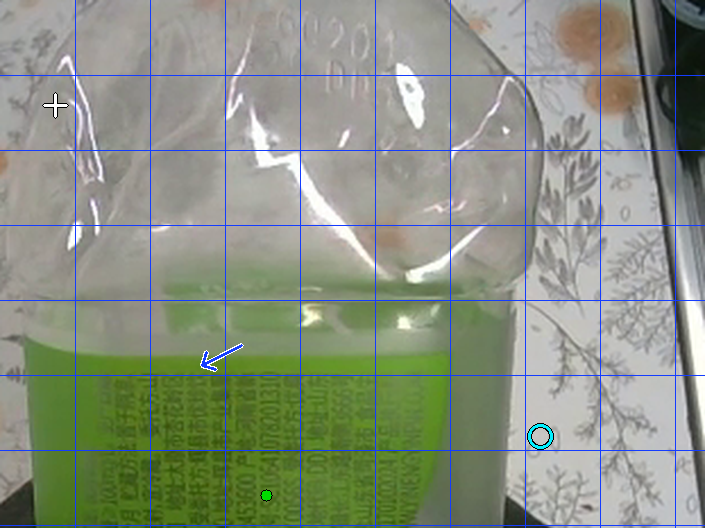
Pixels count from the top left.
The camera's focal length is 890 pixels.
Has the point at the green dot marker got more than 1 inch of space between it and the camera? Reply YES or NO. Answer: YES.
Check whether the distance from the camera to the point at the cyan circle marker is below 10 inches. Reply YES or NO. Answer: NO.
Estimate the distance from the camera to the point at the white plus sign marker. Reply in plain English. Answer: Depth: 3.5 inches.
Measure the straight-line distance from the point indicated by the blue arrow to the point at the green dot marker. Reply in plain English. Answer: Roughly 0.5 inches.
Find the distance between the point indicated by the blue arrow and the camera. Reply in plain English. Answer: The point indicated by the blue arrow sits about 3.0 inches away.
